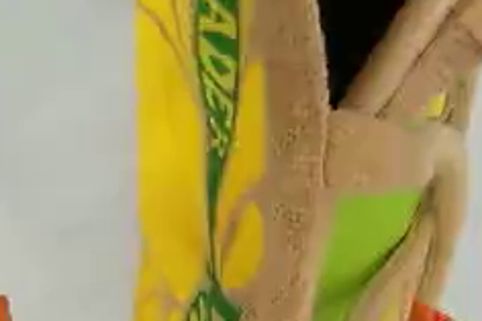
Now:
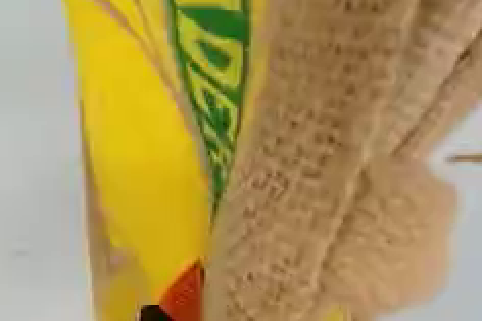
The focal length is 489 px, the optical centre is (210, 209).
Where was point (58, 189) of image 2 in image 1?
out of view
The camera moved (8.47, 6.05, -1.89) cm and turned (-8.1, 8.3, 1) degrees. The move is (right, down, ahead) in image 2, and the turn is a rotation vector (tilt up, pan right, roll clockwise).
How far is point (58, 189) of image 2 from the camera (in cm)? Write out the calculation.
In image 1: out of view, so can't triangulate
Depth ~ 46.4 cm
